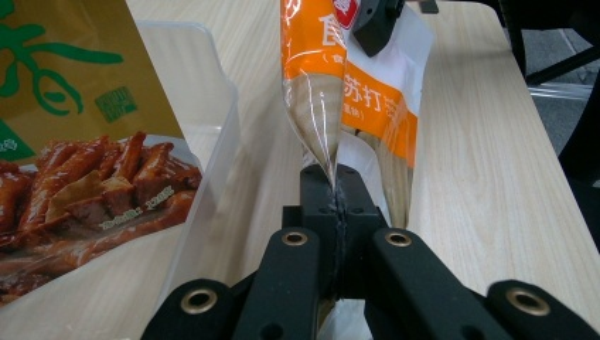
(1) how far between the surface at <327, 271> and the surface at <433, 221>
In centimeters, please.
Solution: 15.9 centimeters
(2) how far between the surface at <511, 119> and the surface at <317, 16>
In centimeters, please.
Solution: 23.7 centimeters
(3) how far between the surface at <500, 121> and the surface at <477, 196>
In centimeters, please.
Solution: 9.1 centimeters
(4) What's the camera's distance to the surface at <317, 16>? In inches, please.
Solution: 4.8 inches
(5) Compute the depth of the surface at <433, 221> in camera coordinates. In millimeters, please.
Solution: 216 millimeters
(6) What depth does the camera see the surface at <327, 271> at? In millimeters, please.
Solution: 83 millimeters
